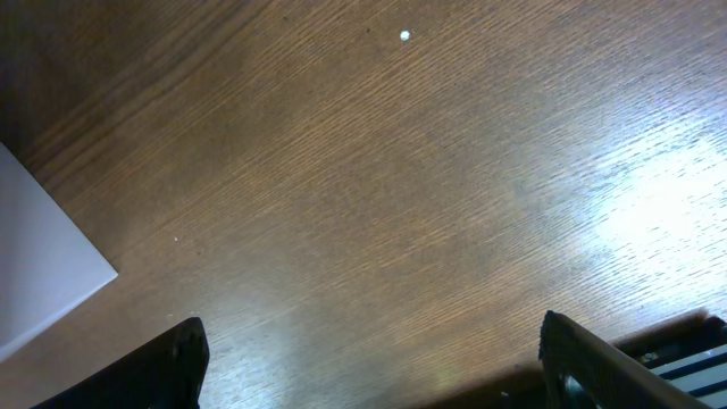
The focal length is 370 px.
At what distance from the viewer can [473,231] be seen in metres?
0.247

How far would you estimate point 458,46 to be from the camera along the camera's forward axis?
21.4cm

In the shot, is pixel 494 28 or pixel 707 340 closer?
pixel 494 28

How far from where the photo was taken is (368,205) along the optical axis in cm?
25.2

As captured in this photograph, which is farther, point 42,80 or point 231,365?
point 231,365

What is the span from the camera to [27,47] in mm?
253

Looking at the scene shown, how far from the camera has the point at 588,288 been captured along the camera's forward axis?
247mm

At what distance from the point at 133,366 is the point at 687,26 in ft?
0.923

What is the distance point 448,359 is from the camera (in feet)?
0.920

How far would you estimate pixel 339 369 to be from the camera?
0.979ft

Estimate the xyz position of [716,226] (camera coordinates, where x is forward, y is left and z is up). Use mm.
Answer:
(224, -218, -14)

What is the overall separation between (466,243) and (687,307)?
151mm

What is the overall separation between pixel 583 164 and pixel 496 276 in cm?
9.1

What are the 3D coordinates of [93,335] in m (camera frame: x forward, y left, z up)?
(0.327, 0.239, -0.119)

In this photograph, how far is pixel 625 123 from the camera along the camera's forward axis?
8.43 inches

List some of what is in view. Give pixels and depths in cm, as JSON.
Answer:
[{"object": "container", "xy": [41, 267], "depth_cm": 25.5}]

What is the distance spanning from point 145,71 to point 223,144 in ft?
0.229

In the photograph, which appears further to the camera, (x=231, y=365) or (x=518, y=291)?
(x=231, y=365)
